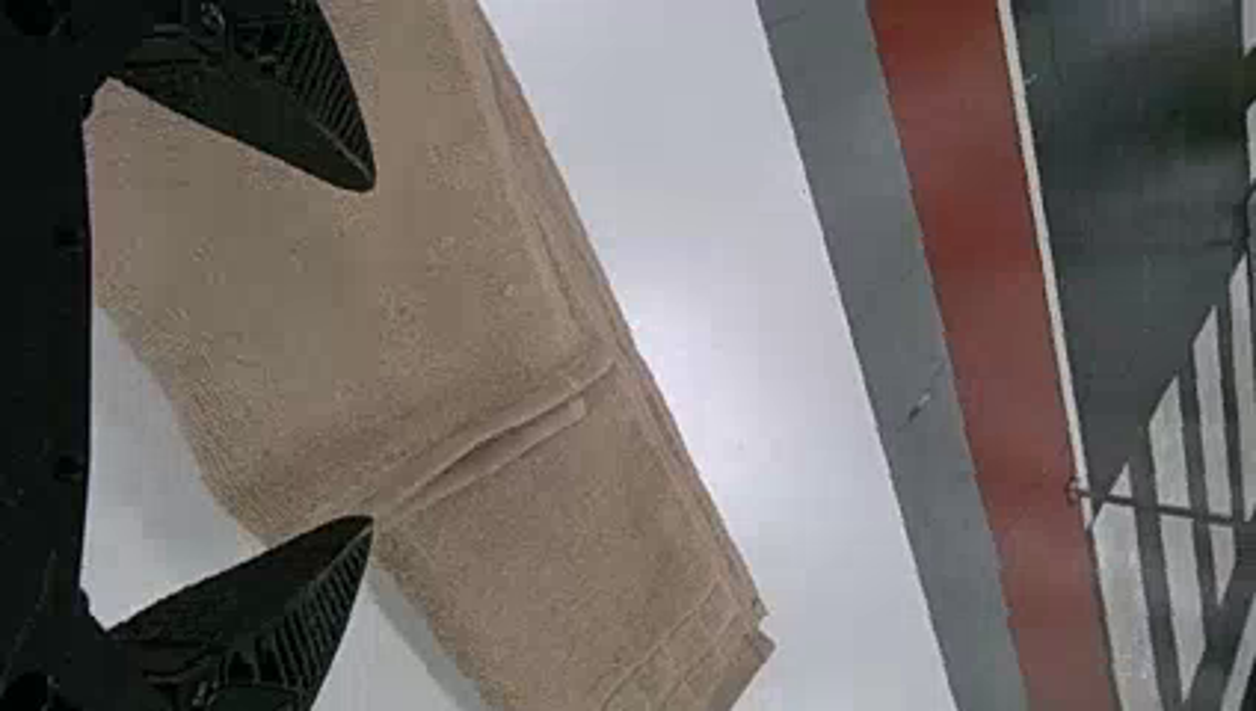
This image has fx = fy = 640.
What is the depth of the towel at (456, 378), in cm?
28.9
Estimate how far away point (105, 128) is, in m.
0.217
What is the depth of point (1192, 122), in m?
3.876
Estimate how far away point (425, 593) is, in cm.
28.2
